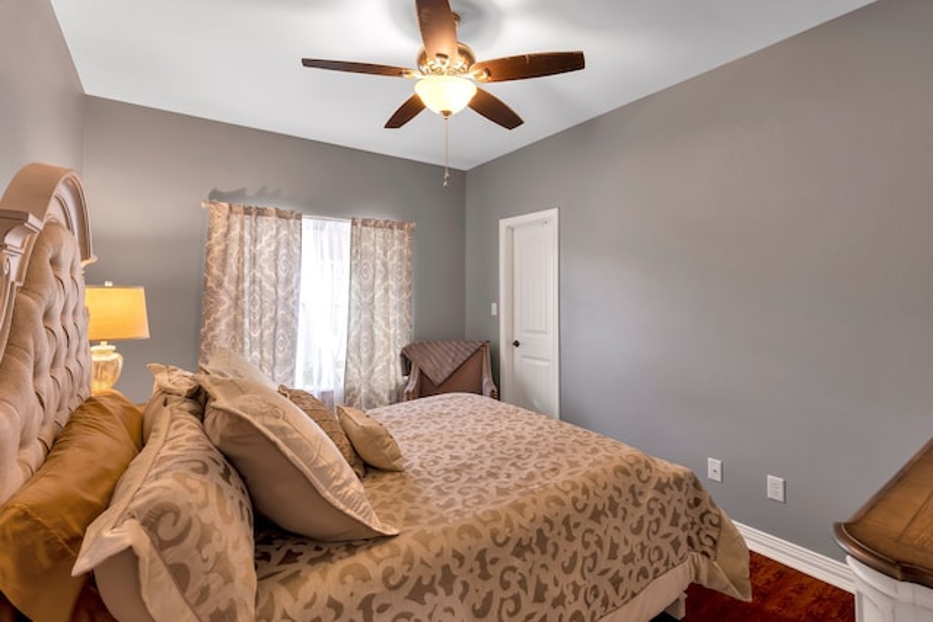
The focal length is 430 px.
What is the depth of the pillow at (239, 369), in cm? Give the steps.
Edge pixels: (201, 365), (278, 385)
Physical size ≈ 29.7 cm
Size in pixels = sqrt((278 - 201)^2 + (385 - 365)^2) = 80 px
Distance = focal length * physical size / size in pixels = 430 * 29.7 / 80 = 159.6 cm
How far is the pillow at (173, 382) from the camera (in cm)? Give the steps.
Edge pixels: (147, 364), (199, 392)
Physical size ≈ 20.3 cm
Size in pixels = sqrt((199 - 147)^2 + (392 - 364)^2) = 59 px
Distance = focal length * physical size / size in pixels = 430 * 20.3 / 59 = 147.9 cm
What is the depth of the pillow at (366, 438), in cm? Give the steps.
Edge pixels: (344, 405), (394, 471)
Physical size ≈ 30.3 cm
Size in pixels = sqrt((394 - 344)^2 + (471 - 405)^2) = 83 px
Distance = focal length * physical size / size in pixels = 430 * 30.3 / 83 = 157.0 cm
